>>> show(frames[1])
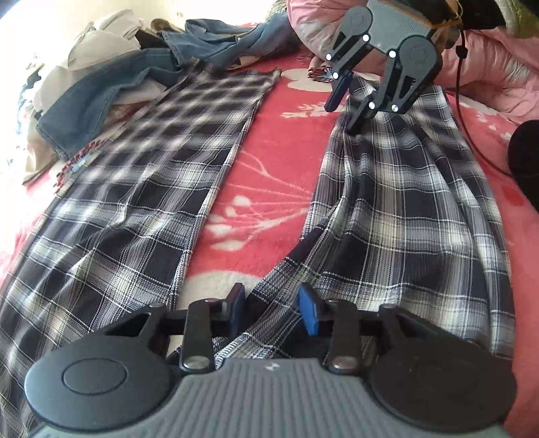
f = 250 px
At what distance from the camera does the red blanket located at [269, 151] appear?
252 millimetres
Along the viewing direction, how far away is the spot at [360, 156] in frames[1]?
228 millimetres
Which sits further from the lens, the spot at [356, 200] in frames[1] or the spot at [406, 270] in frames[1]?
the spot at [356, 200] in frames[1]
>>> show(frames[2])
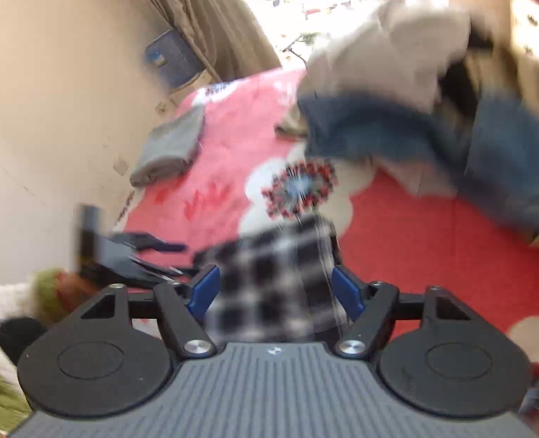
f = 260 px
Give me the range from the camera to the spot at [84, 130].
1248 millimetres
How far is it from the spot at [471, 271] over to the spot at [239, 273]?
311 millimetres
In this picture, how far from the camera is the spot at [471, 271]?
241 millimetres
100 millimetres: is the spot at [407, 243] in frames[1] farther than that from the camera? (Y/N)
Y
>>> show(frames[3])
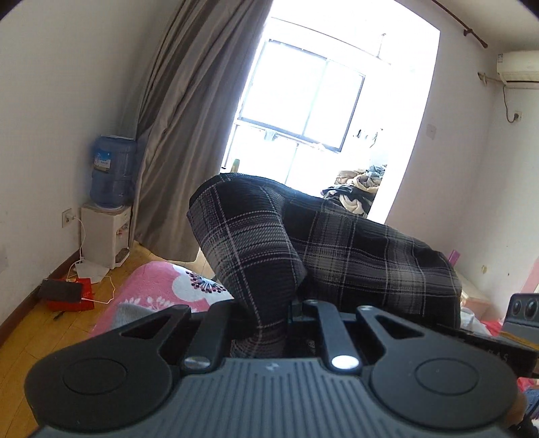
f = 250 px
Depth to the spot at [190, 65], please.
1257 millimetres
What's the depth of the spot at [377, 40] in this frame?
2174 millimetres
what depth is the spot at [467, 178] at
1566 millimetres
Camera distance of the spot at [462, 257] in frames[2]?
256 millimetres
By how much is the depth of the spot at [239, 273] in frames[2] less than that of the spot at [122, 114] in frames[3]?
870 millimetres
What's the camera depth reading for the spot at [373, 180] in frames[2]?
379 millimetres
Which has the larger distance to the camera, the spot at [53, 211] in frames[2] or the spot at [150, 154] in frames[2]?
the spot at [53, 211] in frames[2]
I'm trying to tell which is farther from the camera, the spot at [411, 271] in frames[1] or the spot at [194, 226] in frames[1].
the spot at [194, 226] in frames[1]
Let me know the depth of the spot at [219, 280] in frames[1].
170 millimetres
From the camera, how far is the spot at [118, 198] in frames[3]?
1243 millimetres
